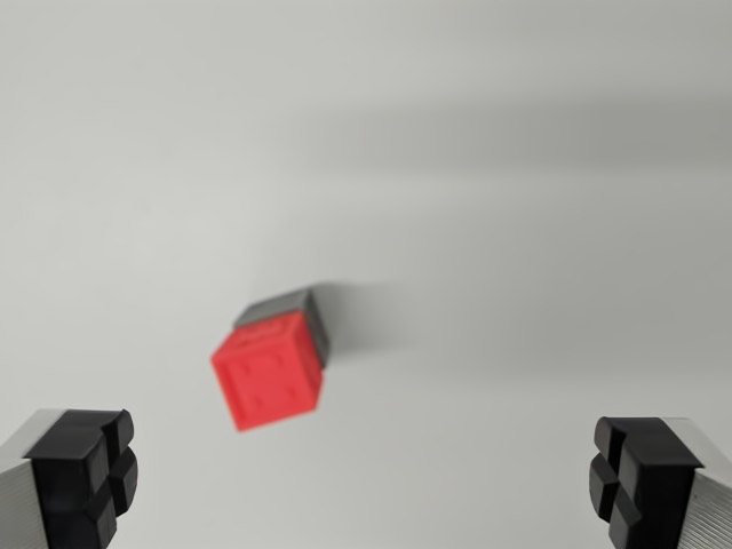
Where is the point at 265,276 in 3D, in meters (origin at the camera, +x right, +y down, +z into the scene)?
(-0.086, 0.000, 0.459)

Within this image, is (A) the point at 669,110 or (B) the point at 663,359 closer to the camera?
(A) the point at 669,110

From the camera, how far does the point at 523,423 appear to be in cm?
48.3

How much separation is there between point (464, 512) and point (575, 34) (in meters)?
0.39

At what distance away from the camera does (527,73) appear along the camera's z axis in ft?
1.41

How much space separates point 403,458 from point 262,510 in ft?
0.43

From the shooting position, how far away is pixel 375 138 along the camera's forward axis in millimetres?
438

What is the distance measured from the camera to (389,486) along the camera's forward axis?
49.5cm

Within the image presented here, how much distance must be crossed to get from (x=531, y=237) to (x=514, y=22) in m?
0.16

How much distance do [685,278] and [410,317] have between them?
0.22m

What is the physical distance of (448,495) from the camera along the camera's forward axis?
19.52 inches

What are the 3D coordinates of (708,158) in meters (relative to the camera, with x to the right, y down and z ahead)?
(0.251, -0.089, 0.440)

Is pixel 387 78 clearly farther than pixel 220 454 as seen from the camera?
No

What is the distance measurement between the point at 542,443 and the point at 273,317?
24.9cm

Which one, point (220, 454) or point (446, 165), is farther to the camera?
point (220, 454)

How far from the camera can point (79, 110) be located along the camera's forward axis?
434 millimetres

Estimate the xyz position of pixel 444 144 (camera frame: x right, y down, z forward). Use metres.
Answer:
(0.053, -0.100, 0.439)

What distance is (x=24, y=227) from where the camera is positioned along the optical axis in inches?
17.76

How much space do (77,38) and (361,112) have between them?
8.38 inches

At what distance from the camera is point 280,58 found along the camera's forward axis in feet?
1.40

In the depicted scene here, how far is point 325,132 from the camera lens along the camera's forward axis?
437mm
